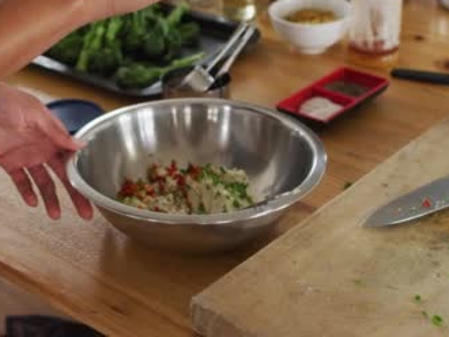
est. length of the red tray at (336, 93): 0.14 m
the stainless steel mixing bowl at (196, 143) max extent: 0.29 m
